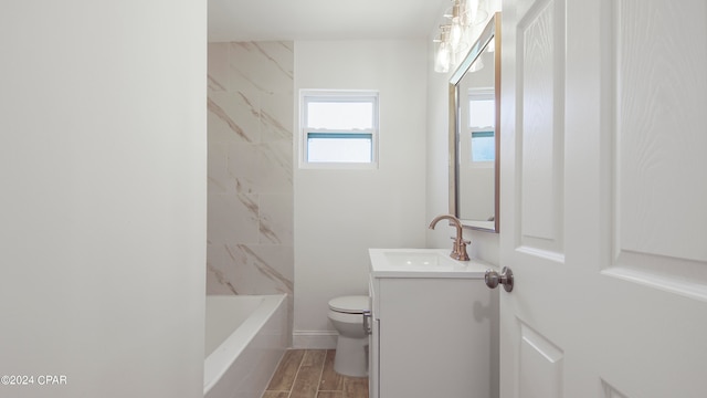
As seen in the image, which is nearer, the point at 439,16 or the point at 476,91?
the point at 476,91

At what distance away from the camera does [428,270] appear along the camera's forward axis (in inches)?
53.0

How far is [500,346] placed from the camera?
3.43 feet

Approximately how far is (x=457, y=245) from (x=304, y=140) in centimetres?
164

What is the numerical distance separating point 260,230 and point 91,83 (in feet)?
7.56

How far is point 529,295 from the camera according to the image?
86 cm

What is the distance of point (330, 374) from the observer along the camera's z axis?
239 cm

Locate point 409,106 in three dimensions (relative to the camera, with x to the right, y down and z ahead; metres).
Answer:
(0.45, -0.74, 2.87)

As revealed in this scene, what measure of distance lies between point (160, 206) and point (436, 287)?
0.95 metres

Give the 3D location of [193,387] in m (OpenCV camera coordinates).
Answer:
(-0.49, 0.58, 1.10)

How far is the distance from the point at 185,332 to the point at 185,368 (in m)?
0.11

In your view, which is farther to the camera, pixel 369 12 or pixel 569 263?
pixel 369 12

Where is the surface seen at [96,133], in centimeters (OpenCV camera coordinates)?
(-47, -12, 65)

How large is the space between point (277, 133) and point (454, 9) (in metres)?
1.60

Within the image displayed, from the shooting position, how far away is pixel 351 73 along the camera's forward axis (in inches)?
113

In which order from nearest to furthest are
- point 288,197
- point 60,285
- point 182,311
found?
point 60,285 < point 182,311 < point 288,197

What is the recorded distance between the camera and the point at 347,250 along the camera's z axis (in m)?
2.85

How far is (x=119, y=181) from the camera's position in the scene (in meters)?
0.72

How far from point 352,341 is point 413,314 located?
46.8 inches

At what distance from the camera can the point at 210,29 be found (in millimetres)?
2723

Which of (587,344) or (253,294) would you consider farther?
(253,294)

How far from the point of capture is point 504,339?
102 centimetres

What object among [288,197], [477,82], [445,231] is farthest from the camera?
[288,197]
